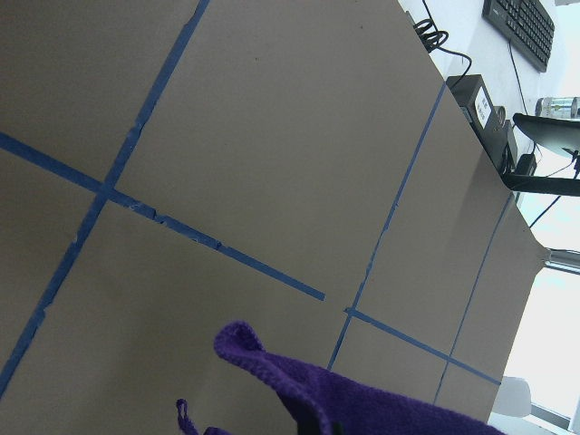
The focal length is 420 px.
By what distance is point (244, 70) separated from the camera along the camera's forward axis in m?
0.420

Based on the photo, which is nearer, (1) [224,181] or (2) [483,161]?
(1) [224,181]

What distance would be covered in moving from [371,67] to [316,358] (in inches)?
15.72

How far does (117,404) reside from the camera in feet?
1.268

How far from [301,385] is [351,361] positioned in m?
0.494

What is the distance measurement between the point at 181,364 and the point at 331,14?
16.58 inches

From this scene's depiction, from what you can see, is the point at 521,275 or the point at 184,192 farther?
the point at 521,275

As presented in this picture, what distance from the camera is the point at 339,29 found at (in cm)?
50.3

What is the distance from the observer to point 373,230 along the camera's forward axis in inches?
24.61

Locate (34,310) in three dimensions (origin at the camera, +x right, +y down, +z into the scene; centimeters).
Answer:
(-19.8, 7.0, 32.5)

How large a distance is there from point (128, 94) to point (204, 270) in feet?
0.593

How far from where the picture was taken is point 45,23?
29.8 centimetres

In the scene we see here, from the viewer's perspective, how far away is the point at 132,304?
38.0 centimetres

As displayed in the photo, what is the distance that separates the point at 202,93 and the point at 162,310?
20.8 cm

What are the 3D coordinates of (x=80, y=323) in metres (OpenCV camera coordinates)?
(-0.175, 0.086, 0.351)

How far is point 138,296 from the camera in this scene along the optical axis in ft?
1.256

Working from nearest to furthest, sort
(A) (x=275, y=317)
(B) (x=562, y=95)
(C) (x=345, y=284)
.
(A) (x=275, y=317), (C) (x=345, y=284), (B) (x=562, y=95)

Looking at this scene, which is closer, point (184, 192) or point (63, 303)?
point (63, 303)

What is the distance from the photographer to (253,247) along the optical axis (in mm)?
468

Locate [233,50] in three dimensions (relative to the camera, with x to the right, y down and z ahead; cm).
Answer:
(-5.5, -16.4, 40.8)

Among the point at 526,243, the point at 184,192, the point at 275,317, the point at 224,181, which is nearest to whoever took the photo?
the point at 184,192

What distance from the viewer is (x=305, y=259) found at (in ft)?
1.744

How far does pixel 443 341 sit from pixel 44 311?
0.762m
